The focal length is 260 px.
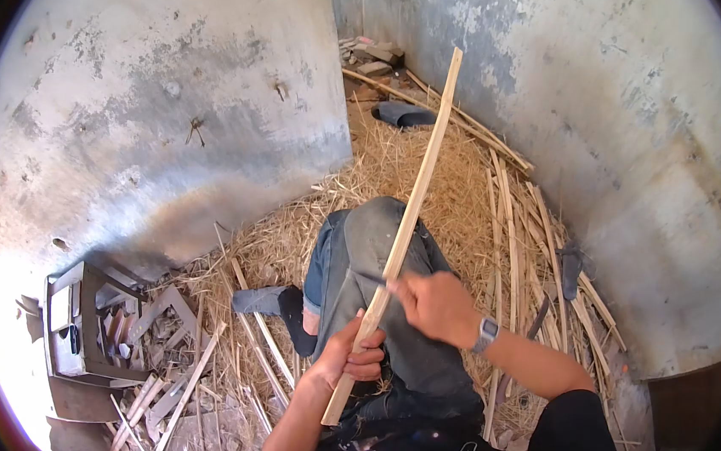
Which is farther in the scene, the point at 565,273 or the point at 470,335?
the point at 565,273

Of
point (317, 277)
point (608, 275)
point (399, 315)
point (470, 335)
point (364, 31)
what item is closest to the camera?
point (470, 335)

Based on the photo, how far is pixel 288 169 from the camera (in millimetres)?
876

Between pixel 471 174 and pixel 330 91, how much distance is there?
61.4 centimetres

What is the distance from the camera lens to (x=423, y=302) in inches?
13.34

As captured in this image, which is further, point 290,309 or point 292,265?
point 292,265

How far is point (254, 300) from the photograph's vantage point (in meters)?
0.839

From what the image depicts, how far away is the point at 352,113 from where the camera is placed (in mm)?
1299

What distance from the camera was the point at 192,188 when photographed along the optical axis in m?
0.719

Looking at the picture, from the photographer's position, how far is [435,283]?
13.55 inches

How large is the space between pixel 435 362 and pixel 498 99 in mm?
1072

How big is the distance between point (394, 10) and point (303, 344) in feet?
6.065

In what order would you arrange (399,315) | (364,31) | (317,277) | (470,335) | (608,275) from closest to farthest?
1. (470,335)
2. (399,315)
3. (317,277)
4. (608,275)
5. (364,31)

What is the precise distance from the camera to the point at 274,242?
958mm

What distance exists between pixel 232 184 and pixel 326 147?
1.134 feet

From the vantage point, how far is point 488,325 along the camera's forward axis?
1.037 ft

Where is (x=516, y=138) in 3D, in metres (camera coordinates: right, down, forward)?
(0.672, -0.375, 0.942)

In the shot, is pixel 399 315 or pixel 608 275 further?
pixel 608 275

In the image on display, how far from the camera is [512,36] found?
0.691 meters

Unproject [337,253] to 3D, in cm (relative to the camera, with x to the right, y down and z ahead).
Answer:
(-4.5, 5.5, 51.9)

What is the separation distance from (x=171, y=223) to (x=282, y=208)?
1.452ft

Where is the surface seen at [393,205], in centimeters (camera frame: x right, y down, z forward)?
(5.4, -3.2, 43.3)

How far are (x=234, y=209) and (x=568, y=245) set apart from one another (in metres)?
1.286
